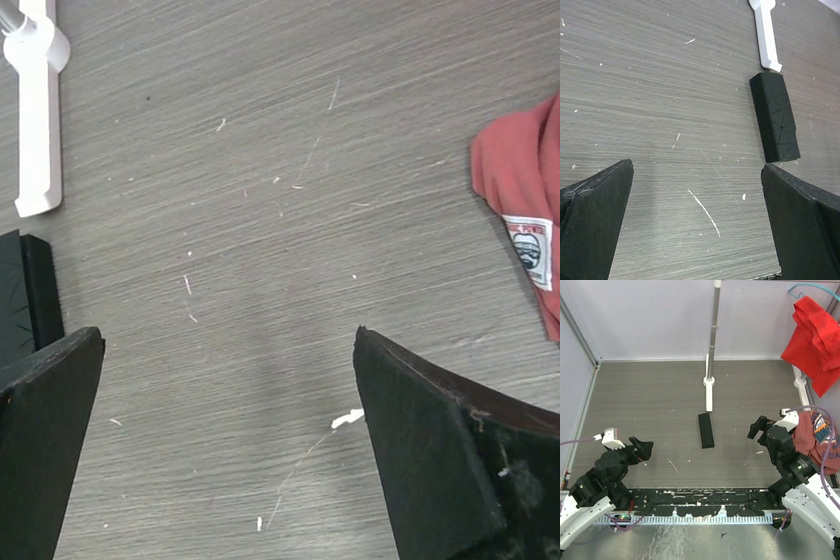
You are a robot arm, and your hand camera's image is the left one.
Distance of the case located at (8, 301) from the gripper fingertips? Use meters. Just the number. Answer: 0.256
